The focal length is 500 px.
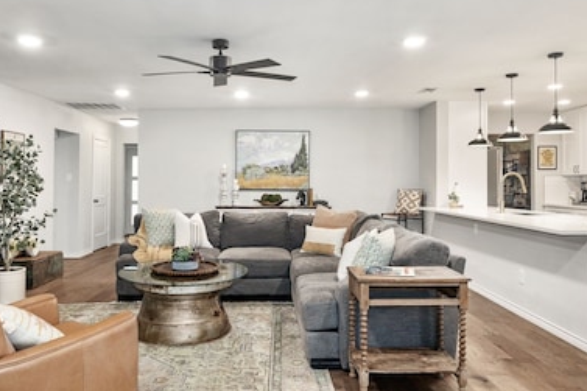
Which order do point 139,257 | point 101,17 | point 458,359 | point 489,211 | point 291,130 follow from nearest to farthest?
1. point 458,359
2. point 101,17
3. point 139,257
4. point 489,211
5. point 291,130

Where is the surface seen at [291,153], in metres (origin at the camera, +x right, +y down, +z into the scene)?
(-0.04, -0.66, 7.70)

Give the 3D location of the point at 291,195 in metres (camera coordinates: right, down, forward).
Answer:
(-0.04, 0.00, 7.71)

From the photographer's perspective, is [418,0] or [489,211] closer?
[418,0]

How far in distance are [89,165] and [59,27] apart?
4921 mm

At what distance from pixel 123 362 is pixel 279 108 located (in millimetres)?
5742

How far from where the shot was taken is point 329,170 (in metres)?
7.76

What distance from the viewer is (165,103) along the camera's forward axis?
7118 millimetres

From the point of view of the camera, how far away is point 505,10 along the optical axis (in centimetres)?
346

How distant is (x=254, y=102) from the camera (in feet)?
23.3

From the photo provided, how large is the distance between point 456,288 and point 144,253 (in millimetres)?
3206

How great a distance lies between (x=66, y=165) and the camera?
784 centimetres

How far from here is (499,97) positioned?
6.75 meters

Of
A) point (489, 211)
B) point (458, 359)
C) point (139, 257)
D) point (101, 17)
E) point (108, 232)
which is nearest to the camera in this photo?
point (458, 359)

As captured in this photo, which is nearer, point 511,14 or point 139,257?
point 511,14

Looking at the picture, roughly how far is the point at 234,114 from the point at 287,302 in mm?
3630

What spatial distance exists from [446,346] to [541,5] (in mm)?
2349

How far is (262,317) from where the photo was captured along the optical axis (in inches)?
177

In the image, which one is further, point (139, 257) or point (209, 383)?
point (139, 257)

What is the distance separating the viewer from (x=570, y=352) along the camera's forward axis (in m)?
3.78

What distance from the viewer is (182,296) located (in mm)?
3705

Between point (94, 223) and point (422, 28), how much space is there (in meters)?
6.65

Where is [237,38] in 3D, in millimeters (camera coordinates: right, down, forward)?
(-461, -1281, 3993)
